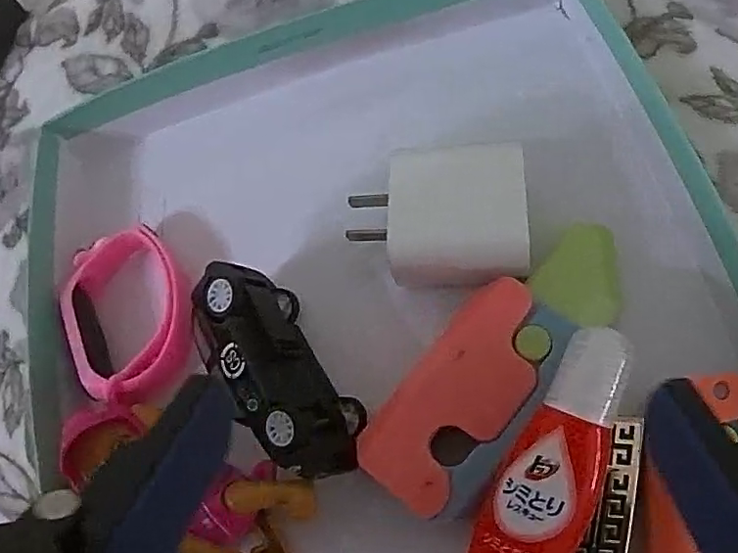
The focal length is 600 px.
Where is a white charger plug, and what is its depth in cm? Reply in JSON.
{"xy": [458, 216], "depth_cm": 18.3}
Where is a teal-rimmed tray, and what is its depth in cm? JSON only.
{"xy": [659, 104], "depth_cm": 19.5}
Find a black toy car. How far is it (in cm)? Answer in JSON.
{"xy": [272, 373], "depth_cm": 16.5}
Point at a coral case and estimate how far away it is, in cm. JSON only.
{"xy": [463, 432], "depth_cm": 16.3}
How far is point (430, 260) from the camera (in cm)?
18.2
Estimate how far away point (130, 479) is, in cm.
7.5
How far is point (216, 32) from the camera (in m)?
0.272
